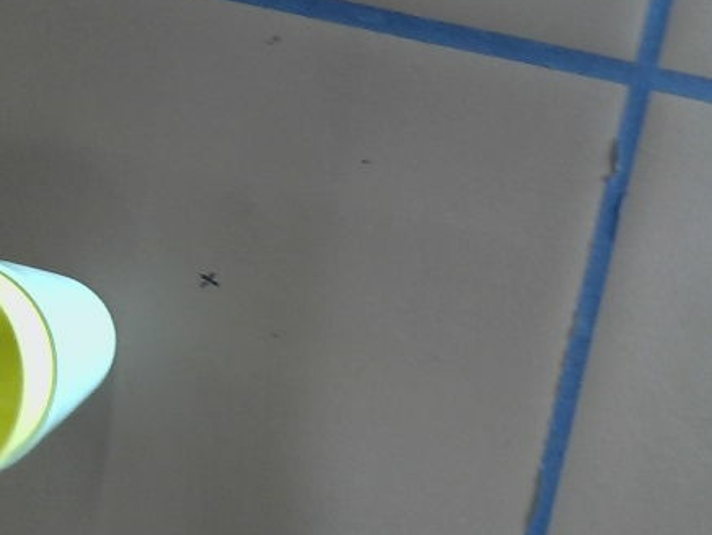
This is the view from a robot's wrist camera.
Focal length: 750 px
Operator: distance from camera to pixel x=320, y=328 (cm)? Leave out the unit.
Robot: 33.0
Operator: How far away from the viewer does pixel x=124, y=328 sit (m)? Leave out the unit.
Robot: 0.332
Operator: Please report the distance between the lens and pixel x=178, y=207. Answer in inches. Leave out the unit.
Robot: 13.0
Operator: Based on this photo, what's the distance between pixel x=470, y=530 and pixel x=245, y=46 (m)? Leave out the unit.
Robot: 0.233
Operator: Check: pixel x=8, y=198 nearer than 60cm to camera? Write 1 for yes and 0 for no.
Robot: 1
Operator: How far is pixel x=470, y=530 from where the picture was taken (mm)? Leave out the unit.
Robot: 331
